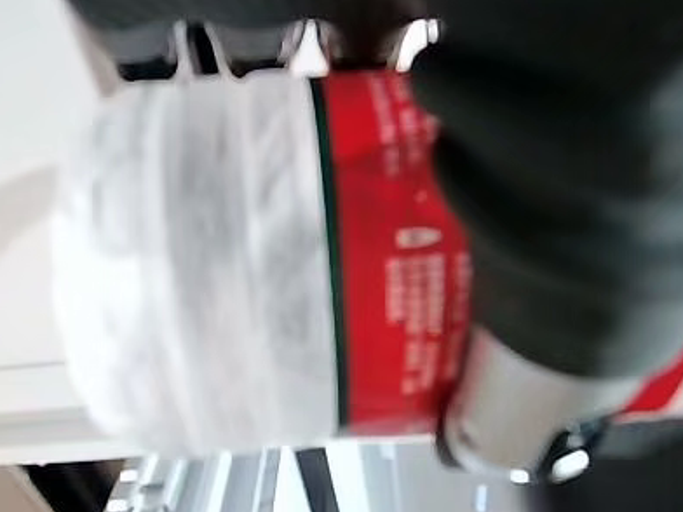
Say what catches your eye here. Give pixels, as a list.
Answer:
- bottle [192,249]

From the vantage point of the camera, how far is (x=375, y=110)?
0.287ft

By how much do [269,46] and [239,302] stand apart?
64 millimetres

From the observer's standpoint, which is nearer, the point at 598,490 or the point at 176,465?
the point at 598,490

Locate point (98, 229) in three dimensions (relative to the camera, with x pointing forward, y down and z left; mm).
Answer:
(83, -4, 37)

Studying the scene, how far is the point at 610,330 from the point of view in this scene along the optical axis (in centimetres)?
6.3

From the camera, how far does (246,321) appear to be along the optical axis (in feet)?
0.277

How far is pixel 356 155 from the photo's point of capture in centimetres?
8.4

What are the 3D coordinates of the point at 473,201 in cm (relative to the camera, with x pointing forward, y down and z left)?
(6.3, -0.6, -1.5)

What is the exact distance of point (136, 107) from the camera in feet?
0.302

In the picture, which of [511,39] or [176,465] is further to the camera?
[176,465]

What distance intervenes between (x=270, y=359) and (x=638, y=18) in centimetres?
6.3

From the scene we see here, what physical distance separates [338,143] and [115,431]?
6.3cm

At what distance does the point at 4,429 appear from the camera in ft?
1.075

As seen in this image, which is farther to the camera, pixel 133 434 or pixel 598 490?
pixel 598 490

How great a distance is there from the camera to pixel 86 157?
88mm

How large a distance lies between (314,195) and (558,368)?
42 mm

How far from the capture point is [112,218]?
83 millimetres
